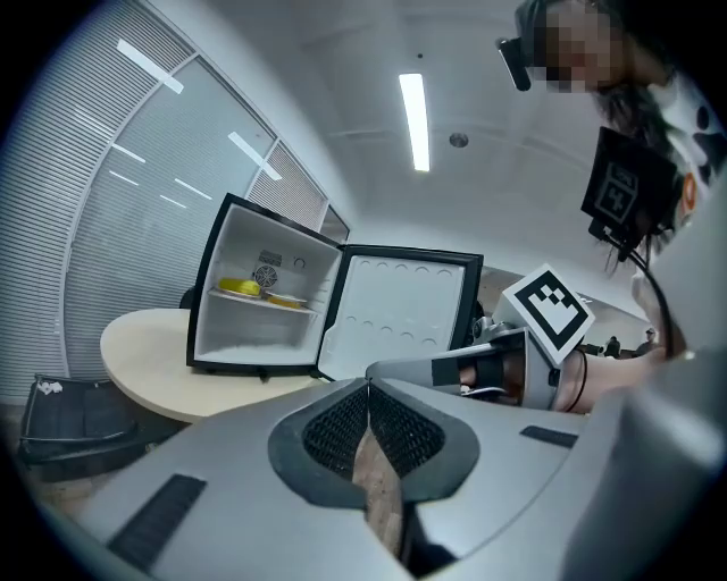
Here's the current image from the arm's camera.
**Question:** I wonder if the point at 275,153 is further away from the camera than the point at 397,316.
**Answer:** Yes

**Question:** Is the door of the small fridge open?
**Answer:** Yes, the fridge door is open.

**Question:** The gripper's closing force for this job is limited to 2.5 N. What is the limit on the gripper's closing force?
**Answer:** The closing force is limited to 2.5 N.

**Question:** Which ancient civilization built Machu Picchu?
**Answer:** The Inca.

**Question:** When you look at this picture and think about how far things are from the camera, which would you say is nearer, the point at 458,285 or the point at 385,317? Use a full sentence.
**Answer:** In the depth comparison of the point at 458,285 and the point at 385,317, the closer one is the point at 458,285.

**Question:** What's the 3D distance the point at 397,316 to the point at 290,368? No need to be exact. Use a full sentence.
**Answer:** Measured point to point, the point at 397,316 and the point at 290,368 are 15 in apart.

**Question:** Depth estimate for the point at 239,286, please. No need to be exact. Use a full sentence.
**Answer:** Looking through the camera, the point at 239,286 is about 18 in away.

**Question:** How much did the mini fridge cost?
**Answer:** Can't tell from the photo.

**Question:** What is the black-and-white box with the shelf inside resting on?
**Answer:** A light-coloured rounded table.

